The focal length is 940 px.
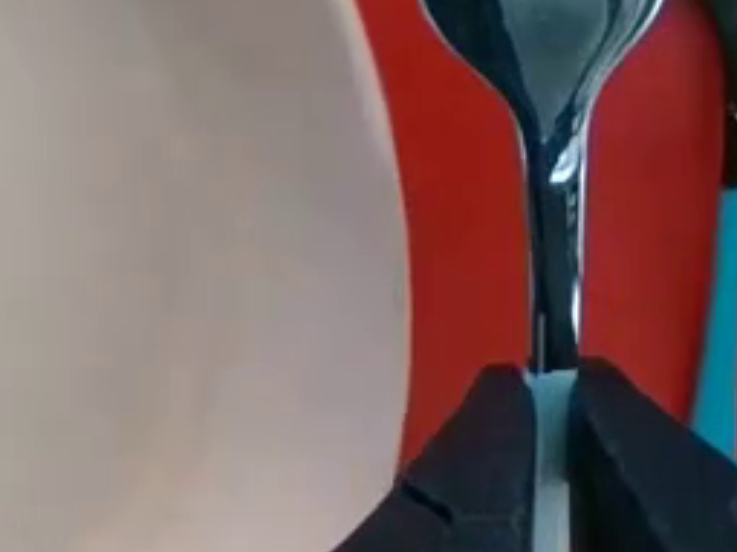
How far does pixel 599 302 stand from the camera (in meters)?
0.16

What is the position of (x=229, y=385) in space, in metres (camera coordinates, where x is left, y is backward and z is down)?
(0.022, -0.158, 0.018)

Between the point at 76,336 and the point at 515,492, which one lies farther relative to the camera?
the point at 76,336

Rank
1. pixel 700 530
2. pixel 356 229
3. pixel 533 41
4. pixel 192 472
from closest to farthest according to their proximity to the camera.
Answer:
pixel 700 530 < pixel 533 41 < pixel 356 229 < pixel 192 472

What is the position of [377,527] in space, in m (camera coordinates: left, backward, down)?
(-0.001, -0.068, 0.018)

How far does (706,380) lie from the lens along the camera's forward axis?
0.16m

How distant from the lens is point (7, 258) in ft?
0.53

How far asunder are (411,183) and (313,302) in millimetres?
28

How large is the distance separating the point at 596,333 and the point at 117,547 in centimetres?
9.2

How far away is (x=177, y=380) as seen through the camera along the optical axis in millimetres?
163

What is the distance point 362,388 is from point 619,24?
68 mm

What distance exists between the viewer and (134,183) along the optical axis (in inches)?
6.10

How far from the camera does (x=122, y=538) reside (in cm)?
17.0

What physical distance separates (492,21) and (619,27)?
0.01 meters

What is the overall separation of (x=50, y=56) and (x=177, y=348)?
2.00 inches

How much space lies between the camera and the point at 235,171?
147mm

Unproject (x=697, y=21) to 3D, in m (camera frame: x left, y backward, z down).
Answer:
(-0.053, -0.146, -0.041)

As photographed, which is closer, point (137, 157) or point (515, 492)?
point (515, 492)

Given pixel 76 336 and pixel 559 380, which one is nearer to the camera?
pixel 559 380

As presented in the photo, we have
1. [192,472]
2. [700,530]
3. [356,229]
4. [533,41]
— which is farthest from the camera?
[192,472]

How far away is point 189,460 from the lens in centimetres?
16.3

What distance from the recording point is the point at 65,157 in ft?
0.51
